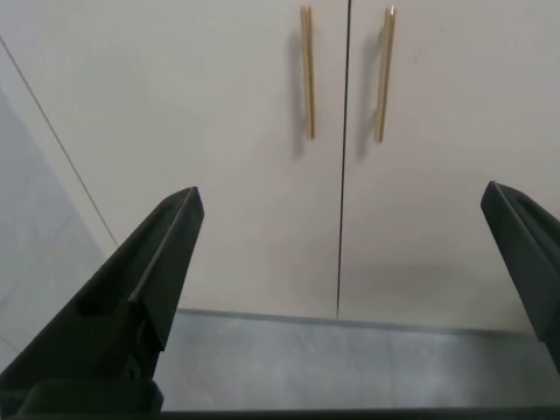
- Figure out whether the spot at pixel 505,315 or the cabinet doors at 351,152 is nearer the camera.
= cabinet doors at 351,152
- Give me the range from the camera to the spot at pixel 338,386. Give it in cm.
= 73
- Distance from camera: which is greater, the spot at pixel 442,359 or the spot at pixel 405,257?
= spot at pixel 442,359
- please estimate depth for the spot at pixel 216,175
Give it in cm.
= 51
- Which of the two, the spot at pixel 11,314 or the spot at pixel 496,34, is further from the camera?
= spot at pixel 11,314
